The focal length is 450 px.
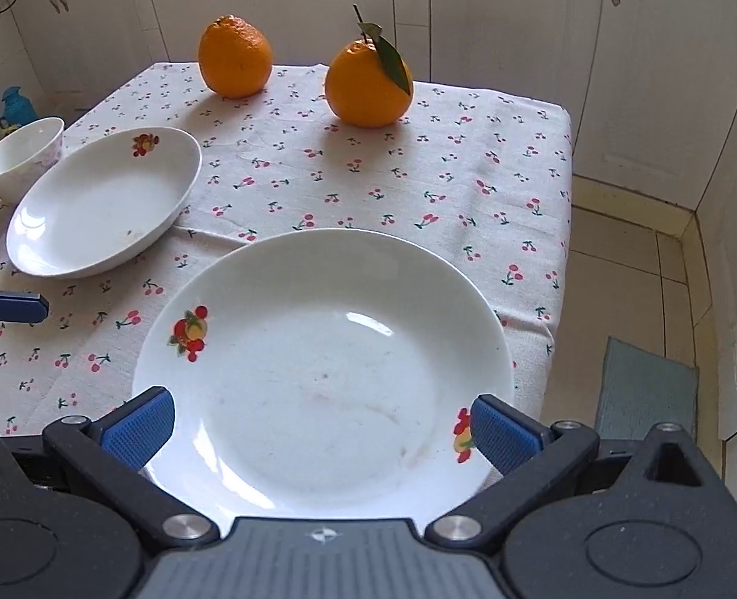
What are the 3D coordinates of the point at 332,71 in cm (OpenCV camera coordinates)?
(-2.9, -20.3, 37.2)

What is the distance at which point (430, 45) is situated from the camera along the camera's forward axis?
96.0 centimetres

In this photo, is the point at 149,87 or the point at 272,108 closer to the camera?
the point at 272,108

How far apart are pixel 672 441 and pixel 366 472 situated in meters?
0.147

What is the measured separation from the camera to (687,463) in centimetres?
7.1

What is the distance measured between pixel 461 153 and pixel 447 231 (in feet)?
0.351

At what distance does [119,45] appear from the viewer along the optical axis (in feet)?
4.000

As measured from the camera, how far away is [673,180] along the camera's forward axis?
953 millimetres

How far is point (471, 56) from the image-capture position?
943mm

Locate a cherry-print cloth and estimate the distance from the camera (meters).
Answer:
(462, 173), 0.353 meters

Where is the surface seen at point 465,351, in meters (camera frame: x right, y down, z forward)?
(0.049, 0.026, 0.224)

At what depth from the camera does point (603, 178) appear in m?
1.048

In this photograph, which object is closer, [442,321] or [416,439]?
[416,439]

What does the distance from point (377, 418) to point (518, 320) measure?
4.24 inches

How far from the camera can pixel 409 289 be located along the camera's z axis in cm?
24.9

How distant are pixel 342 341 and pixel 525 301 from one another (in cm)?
11.8

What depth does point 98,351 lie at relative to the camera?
0.257m

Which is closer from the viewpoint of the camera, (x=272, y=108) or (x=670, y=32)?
(x=272, y=108)
